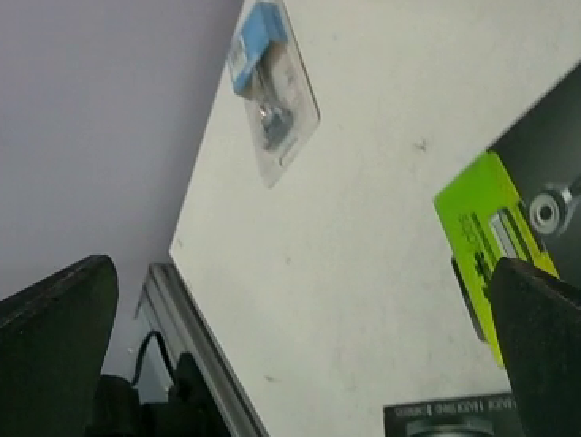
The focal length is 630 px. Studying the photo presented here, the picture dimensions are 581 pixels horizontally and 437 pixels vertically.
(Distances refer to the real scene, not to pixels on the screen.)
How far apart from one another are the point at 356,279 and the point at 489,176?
0.191 meters

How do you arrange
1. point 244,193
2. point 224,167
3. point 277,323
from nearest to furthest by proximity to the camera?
point 277,323 → point 244,193 → point 224,167

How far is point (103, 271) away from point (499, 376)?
0.887ft

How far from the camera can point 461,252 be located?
0.314 meters

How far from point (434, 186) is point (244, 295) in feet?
0.913

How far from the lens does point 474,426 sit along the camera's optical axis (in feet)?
0.954

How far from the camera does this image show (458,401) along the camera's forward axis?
301 millimetres

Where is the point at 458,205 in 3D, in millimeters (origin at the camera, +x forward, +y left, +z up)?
(319, -86, 7)

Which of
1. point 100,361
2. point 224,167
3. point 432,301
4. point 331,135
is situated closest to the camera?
point 100,361

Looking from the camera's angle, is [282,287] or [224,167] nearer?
[282,287]

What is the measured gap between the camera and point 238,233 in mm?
663

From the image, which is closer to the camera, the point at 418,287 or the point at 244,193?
the point at 418,287

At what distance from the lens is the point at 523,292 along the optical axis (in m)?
0.125

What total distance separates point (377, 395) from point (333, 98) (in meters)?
0.249

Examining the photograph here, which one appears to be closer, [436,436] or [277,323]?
[436,436]

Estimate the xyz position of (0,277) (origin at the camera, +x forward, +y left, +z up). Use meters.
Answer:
(0.803, 0.368, -0.075)

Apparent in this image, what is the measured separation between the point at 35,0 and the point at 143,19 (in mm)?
121

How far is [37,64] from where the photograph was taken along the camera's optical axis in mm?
712

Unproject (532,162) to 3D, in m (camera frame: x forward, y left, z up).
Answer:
(0.280, -0.110, 0.026)

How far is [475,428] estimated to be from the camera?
0.951 feet

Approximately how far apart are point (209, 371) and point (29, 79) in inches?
15.36

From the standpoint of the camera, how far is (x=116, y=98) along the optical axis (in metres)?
0.767

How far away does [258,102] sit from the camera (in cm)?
64.0
